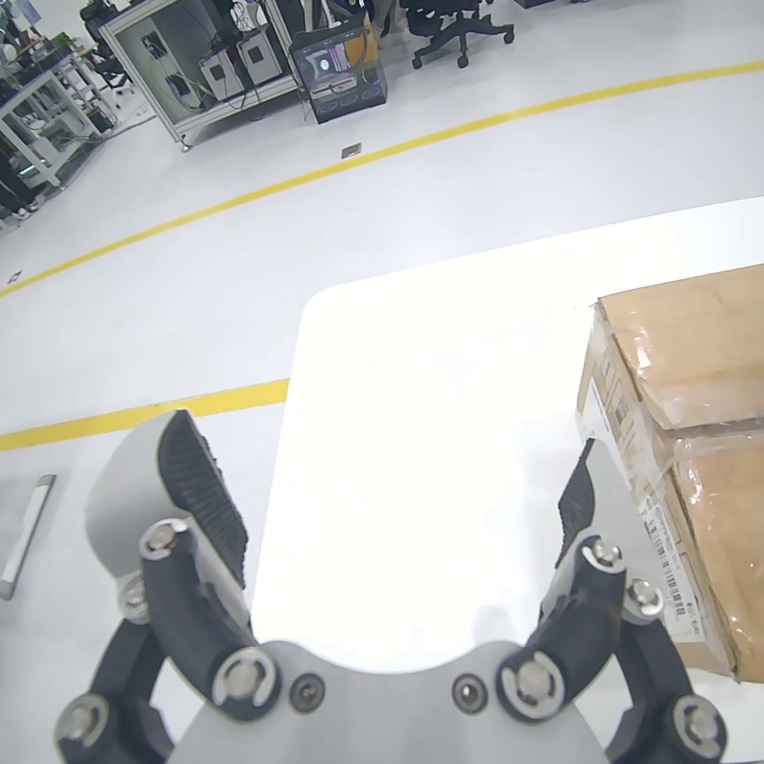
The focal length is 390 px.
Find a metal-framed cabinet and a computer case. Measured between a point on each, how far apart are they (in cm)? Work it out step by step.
Metal-framed cabinet: pixel (206, 62), depth ≈ 237.9 cm
Computer case: pixel (342, 75), depth ≈ 217.6 cm
Difference across the image ≈ 100.6 cm
Depth difference = 237.9 - 217.6 = 20.3 cm
Straight-line distance = √(difference across the image² + depth difference²) = √(100.6² + 20.3²) = 102.6 cm
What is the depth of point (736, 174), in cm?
128.0
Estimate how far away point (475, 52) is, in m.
2.281
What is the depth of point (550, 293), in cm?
49.2
